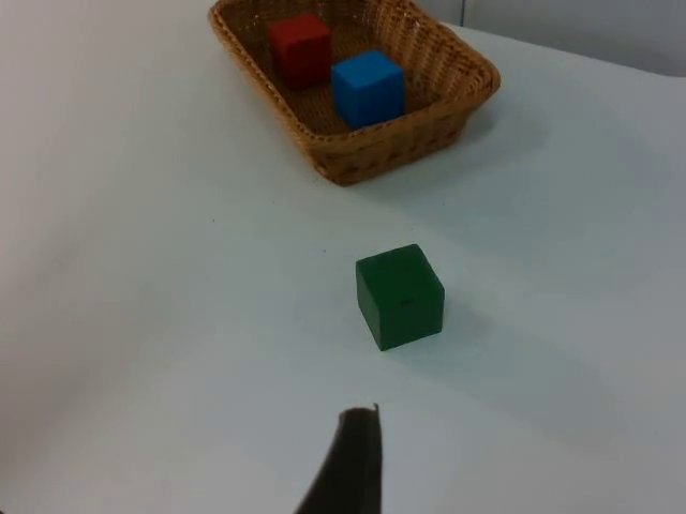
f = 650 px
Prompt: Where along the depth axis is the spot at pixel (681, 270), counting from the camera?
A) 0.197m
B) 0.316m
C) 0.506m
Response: C) 0.506m

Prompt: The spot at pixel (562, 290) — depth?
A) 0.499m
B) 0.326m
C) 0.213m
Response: A) 0.499m

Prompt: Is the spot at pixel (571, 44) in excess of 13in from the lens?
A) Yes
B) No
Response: A) Yes

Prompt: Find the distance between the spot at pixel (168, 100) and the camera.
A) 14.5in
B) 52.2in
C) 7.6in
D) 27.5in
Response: D) 27.5in

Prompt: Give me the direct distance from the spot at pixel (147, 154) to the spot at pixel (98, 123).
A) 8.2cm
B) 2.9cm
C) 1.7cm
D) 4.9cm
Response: A) 8.2cm

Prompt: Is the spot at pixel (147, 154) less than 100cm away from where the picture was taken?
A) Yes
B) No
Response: A) Yes

